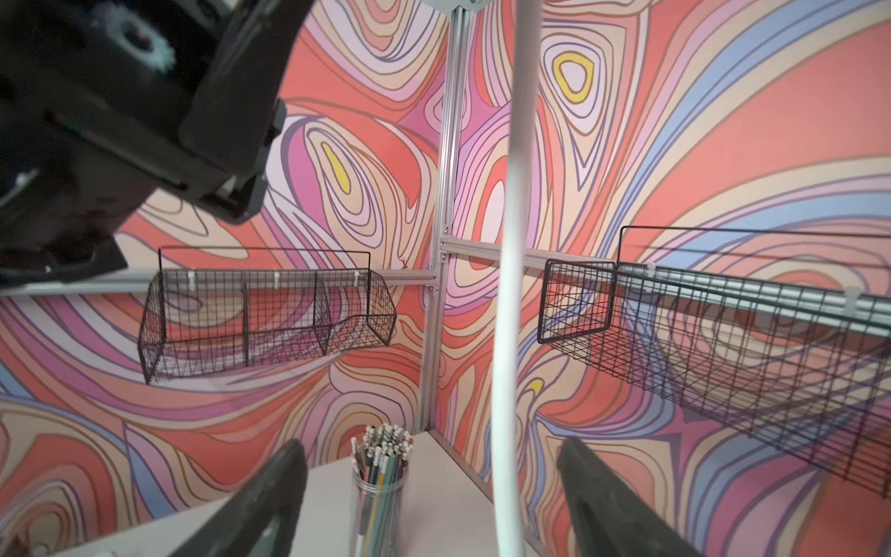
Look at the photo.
Query: For the tool to point directly at the cup at <380, 486>, does it move up or down in the camera picture?
Result: Down.
Query: am i left of the cup at <380, 486>
Result: No.
Query: What distance along the pointing axis separates the jaws from the cup at <380, 486>? A rough figure will do. Write numbers in words.
Result: Twenty centimetres.
